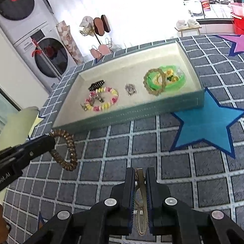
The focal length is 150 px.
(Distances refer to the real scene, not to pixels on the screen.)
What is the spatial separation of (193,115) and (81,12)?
207.4cm

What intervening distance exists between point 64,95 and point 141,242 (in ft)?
1.43

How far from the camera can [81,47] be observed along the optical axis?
197.3cm

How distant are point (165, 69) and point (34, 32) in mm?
1661

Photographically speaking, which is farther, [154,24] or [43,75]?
[154,24]

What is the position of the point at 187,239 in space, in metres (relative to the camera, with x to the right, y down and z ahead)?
(0.025, 0.046, 0.043)

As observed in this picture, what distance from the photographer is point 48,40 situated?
4.728 ft

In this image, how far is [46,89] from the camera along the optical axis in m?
1.47

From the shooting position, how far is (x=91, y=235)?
0.165 ft

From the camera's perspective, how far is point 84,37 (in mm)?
1846

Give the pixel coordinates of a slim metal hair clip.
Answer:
(140, 203)

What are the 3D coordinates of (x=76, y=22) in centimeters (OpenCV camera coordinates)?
(-63.7, -135.0, 168.0)

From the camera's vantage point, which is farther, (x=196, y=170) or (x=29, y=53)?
(x=29, y=53)

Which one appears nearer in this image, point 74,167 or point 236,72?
point 74,167

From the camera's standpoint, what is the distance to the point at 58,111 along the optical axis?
1.066 ft

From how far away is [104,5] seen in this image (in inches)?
56.94

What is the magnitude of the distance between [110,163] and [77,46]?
7.178 feet

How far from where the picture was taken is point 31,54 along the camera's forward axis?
124.1cm
